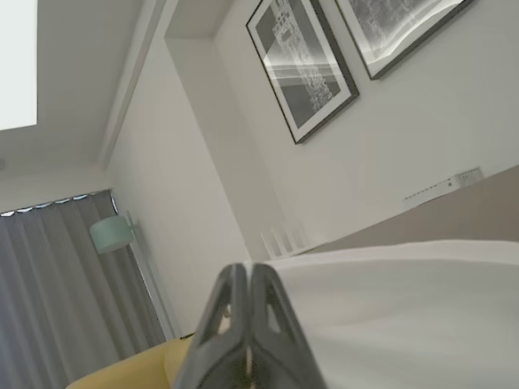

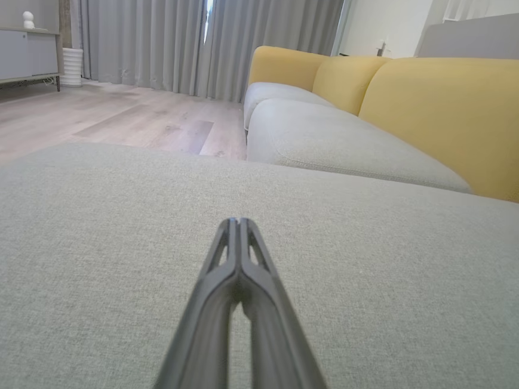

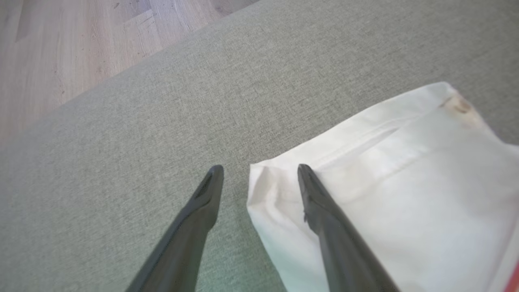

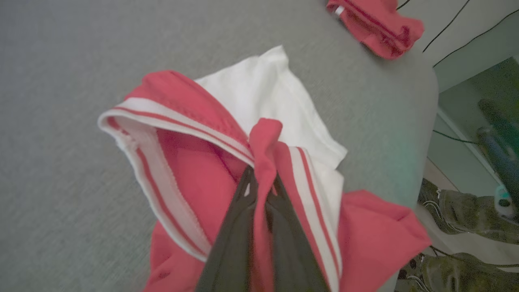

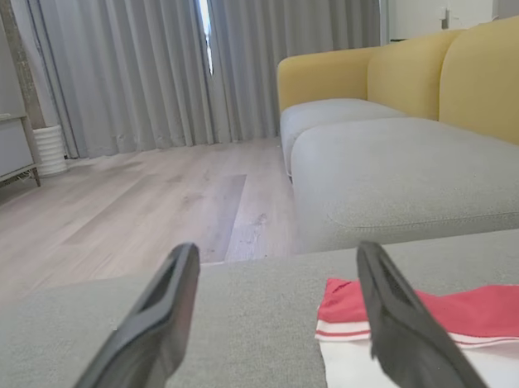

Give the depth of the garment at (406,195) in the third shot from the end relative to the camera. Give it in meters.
0.09 m

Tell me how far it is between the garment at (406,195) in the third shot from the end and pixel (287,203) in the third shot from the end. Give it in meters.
0.06 m

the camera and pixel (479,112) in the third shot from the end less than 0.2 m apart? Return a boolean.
true

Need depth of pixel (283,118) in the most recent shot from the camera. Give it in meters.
2.53 m

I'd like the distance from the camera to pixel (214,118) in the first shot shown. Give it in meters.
2.15 m

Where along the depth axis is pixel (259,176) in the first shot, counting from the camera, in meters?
2.15 m

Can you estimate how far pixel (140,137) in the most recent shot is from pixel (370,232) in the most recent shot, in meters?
3.43 m

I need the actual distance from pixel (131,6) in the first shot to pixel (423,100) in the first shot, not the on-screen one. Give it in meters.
1.57 m

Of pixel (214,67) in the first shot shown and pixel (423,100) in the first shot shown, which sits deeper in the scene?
pixel (214,67) in the first shot shown

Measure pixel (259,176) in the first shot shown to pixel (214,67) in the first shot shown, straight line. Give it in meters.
0.61 m

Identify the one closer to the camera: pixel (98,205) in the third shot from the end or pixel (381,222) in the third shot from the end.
pixel (381,222) in the third shot from the end

